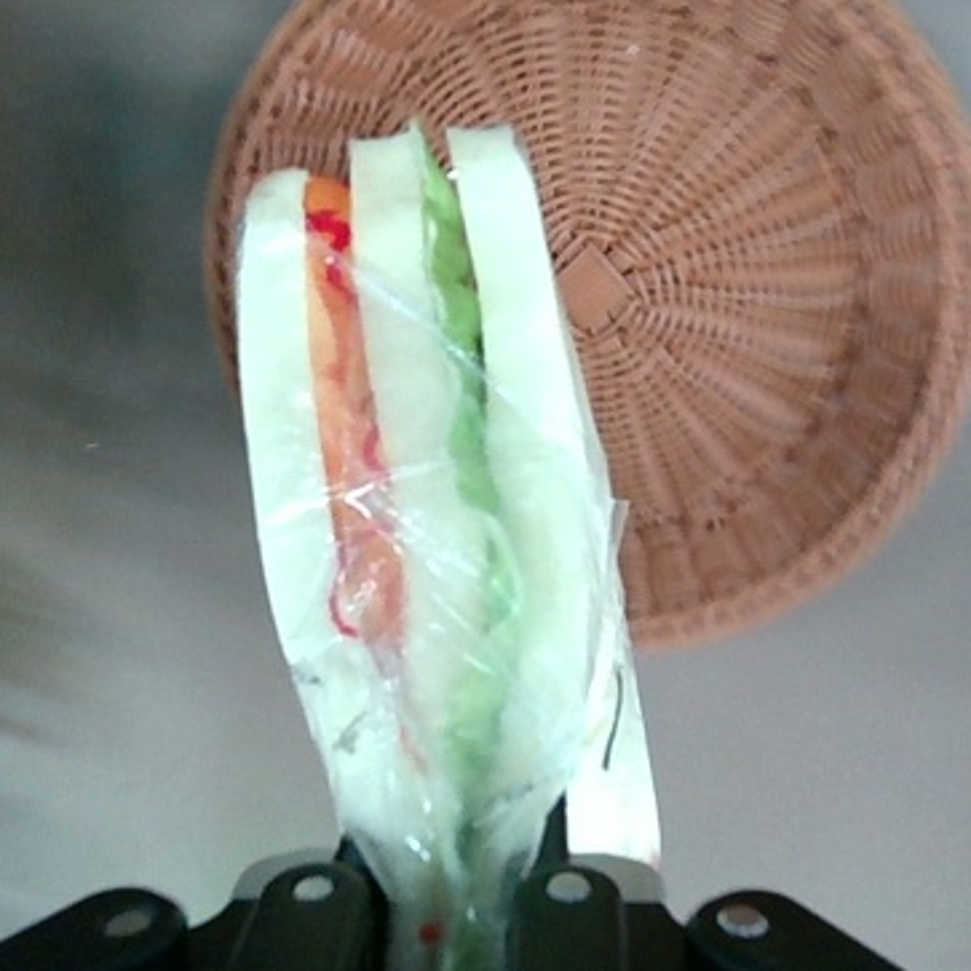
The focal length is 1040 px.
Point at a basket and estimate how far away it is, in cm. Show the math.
Pixel: (747, 135)
Edges: (301, 2), (952, 439)
Size in the image = √((952 − 301)² + (439 − 2)²) = 784 px
Real size ≈ 28.0 cm
Depth = focal length × real size ÷ size in the image = 1040 × 28.0 ÷ 784 = 37.1 cm
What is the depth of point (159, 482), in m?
0.508
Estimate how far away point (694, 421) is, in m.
0.438
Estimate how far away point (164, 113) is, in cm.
43.8
